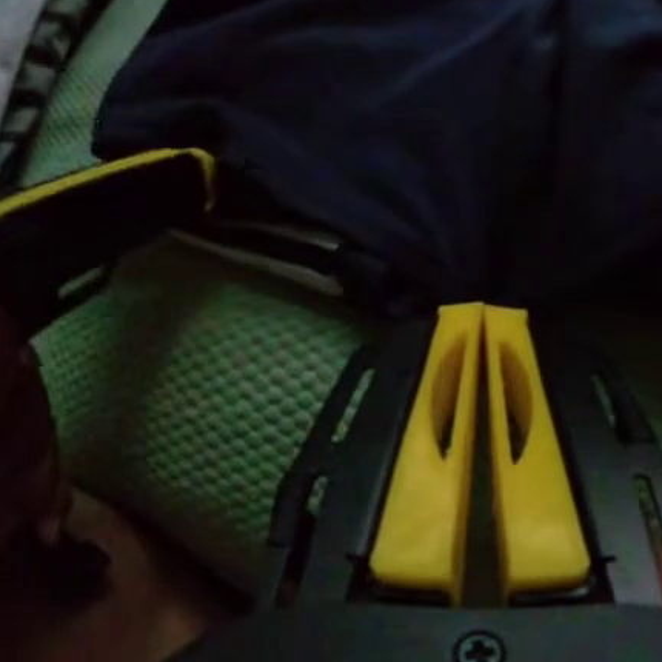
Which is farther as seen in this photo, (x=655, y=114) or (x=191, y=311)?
(x=191, y=311)

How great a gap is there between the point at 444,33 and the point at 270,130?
124 mm

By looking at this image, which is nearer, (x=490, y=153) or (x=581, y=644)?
(x=581, y=644)

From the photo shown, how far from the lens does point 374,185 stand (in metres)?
0.201

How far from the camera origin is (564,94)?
6.48 inches

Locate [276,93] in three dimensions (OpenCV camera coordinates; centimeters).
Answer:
(-4.0, -13.4, 23.5)

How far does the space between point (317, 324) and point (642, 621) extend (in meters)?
0.164

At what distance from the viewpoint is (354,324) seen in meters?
0.186

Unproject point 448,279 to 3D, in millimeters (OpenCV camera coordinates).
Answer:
(48, -22, 175)

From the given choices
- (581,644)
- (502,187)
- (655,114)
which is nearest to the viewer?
(581,644)

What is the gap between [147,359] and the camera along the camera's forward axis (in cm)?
21.4

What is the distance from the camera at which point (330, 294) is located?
0.194 metres

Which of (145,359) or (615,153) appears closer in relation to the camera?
(615,153)

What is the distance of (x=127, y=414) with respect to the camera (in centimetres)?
21.0

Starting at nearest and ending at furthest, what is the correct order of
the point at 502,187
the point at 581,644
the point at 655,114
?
the point at 581,644
the point at 655,114
the point at 502,187

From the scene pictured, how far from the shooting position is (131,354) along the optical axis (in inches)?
8.58

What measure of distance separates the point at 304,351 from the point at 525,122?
151 mm

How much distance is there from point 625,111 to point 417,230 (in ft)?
0.349

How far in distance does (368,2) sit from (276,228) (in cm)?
18.3

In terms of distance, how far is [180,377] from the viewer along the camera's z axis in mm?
204

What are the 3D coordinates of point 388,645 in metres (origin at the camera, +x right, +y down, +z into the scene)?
(0.004, 0.040, 0.048)

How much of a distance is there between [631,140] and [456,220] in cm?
8.4

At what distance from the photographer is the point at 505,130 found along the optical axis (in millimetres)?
188
